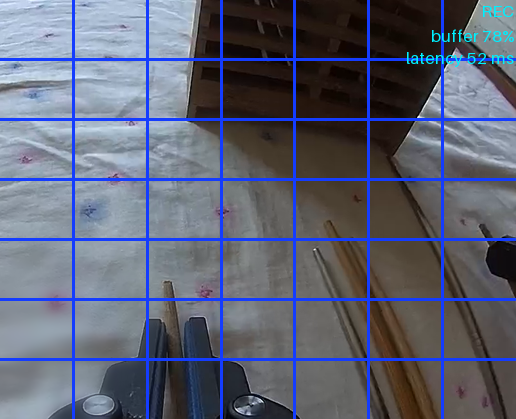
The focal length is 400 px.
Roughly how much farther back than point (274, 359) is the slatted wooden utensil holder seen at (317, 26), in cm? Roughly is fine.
The slatted wooden utensil holder seen at (317, 26) is 4 centimetres farther back.
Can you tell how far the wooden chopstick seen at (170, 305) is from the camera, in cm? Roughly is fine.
The wooden chopstick seen at (170, 305) sits about 14 centimetres away.
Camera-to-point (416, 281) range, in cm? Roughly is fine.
Looks like 19 centimetres.
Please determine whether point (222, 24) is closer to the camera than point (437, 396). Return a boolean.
false
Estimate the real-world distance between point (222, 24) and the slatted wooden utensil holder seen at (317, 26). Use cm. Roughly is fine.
Around 5 centimetres.
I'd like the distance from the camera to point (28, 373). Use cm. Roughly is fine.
That's 11 centimetres.
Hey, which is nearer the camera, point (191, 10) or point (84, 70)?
point (84, 70)
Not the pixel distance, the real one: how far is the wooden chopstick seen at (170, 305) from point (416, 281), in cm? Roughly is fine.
About 12 centimetres, straight-line.
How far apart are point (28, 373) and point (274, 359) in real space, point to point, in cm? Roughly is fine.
The distance is about 9 centimetres.
